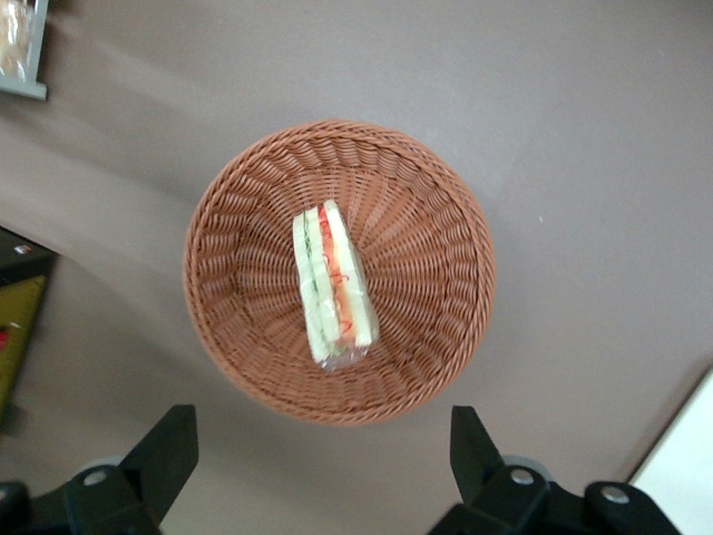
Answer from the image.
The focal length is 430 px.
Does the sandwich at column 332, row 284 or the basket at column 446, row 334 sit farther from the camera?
the basket
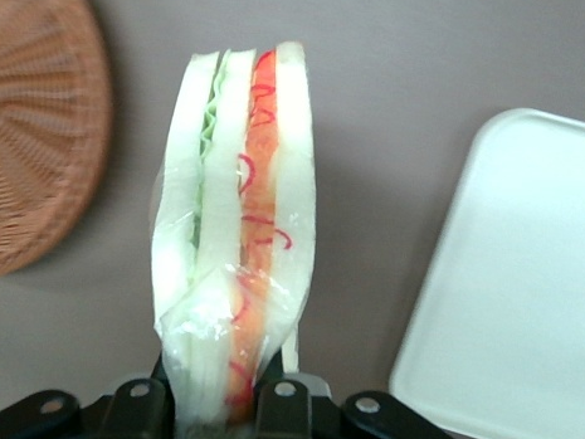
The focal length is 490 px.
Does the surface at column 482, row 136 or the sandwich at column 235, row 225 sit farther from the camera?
the surface at column 482, row 136
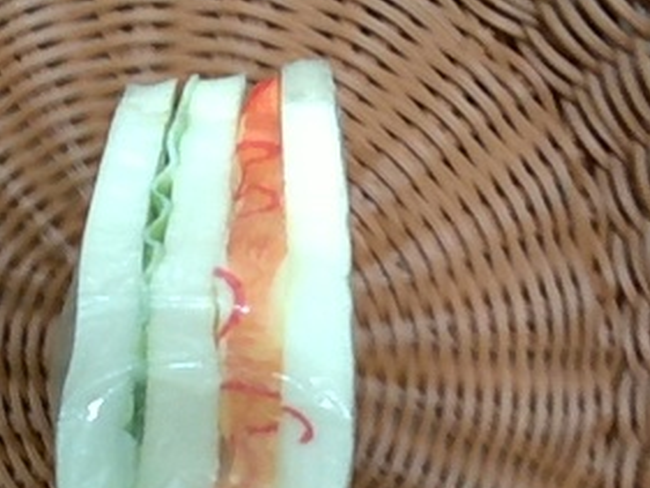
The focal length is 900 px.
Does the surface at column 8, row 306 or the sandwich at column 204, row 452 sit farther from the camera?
the surface at column 8, row 306
